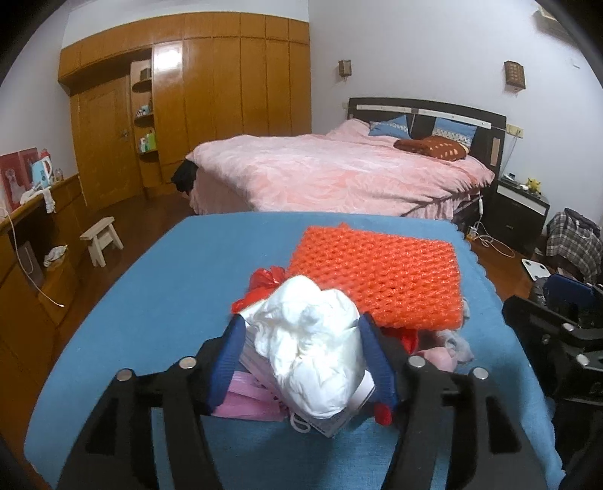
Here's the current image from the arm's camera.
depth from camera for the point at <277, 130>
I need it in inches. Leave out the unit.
118.0

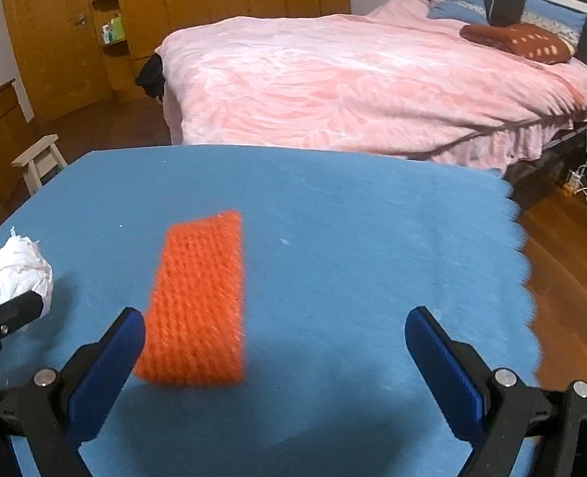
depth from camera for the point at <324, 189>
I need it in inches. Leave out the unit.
11.7

